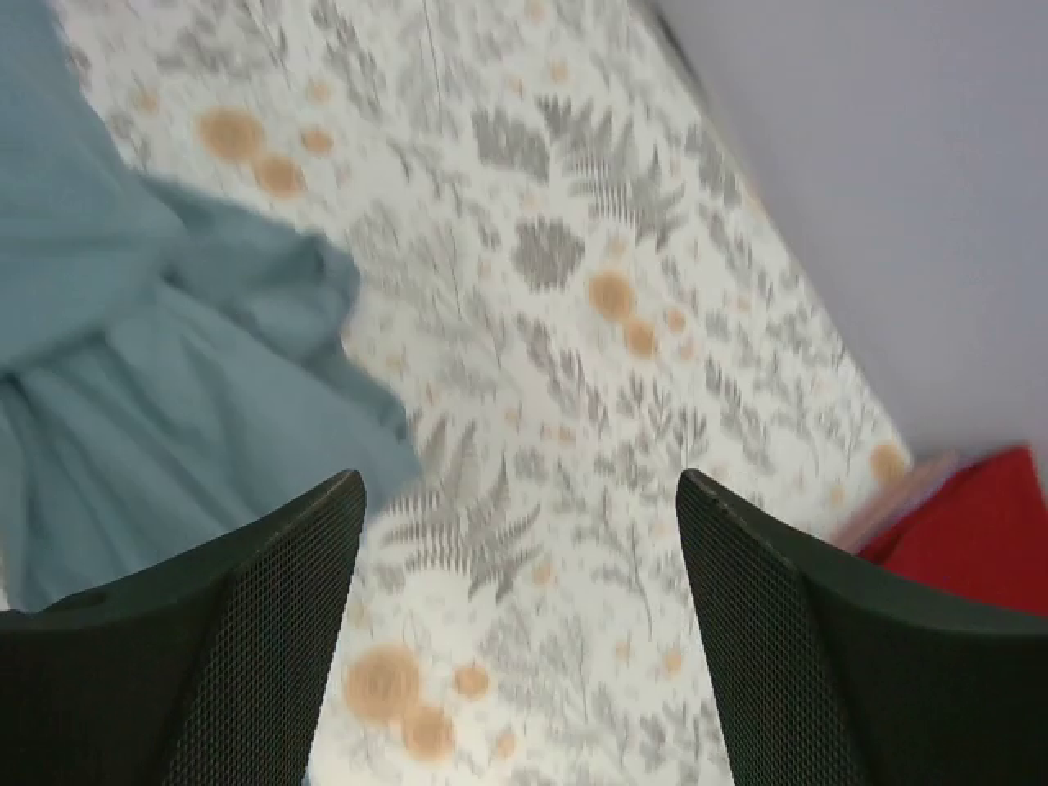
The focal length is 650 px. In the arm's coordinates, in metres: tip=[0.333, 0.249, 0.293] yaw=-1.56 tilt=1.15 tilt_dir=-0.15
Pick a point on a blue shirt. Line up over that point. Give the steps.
Blue shirt: at (148, 377)
Going straight down, the gripper lands at: (375, 535)
Error right in the image ~ -0.116 m
Error up in the image ~ 0.062 m
Image right, in the arm's axes = (cos(yaw), sin(yaw)) = (cos(-1.56), sin(-1.56)) = (0.011, -1.000)
Image up, in the arm's axes = (-sin(yaw), cos(yaw)) = (1.000, 0.011)
Move = error right * image right + error up * image up = -0.116 * (0.011, -1.000) + 0.062 * (1.000, 0.011) = (0.061, 0.117) m
New position = tip + move = (0.333, 0.249) + (0.061, 0.117) = (0.394, 0.366) m
Distance to move = sqrt(0.061**2 + 0.117**2) = 0.132 m
Lined up already (within 0.02 m)? 0.132 >= 0.02, so no
